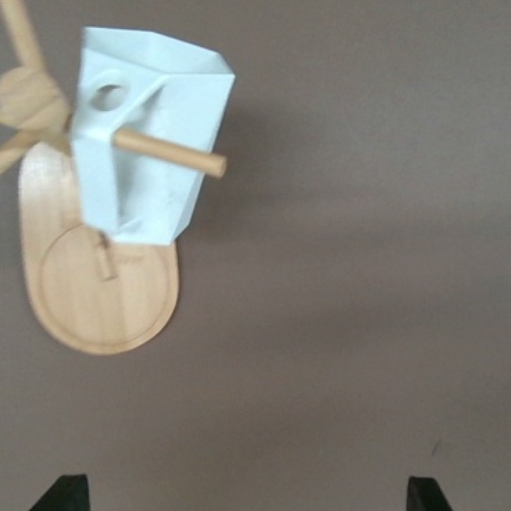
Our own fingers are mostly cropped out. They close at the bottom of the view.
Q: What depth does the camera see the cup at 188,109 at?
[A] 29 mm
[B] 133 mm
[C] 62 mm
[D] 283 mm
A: D
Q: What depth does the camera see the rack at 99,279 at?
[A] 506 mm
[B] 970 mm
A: A
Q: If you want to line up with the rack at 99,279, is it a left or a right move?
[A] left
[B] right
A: A
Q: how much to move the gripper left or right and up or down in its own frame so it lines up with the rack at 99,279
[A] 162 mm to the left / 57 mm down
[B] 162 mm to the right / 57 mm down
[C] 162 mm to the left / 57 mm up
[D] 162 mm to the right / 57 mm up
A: C
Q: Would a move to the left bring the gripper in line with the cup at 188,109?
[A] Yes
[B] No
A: A
